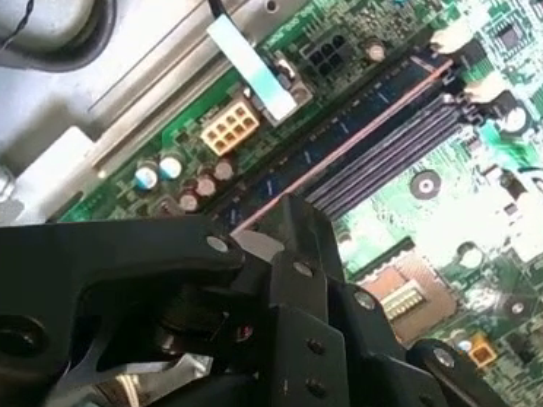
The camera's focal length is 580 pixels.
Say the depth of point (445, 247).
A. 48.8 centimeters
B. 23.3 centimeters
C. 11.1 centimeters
B. 23.3 centimeters
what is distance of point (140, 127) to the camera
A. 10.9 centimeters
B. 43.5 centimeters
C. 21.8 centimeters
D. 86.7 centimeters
C. 21.8 centimeters
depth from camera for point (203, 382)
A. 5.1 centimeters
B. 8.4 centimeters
B. 8.4 centimeters
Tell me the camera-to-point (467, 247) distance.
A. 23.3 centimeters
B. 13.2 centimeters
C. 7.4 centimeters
A. 23.3 centimeters
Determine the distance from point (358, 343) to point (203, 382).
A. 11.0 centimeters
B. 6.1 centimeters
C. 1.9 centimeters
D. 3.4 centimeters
D. 3.4 centimeters
